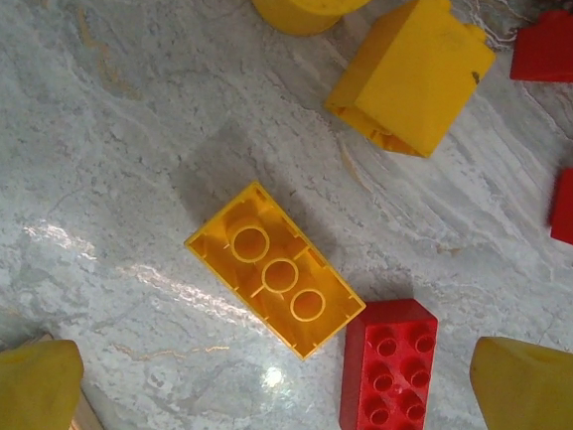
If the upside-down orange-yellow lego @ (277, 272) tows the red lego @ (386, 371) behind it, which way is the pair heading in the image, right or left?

left

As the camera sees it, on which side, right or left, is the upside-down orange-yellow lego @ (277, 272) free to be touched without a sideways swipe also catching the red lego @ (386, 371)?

left

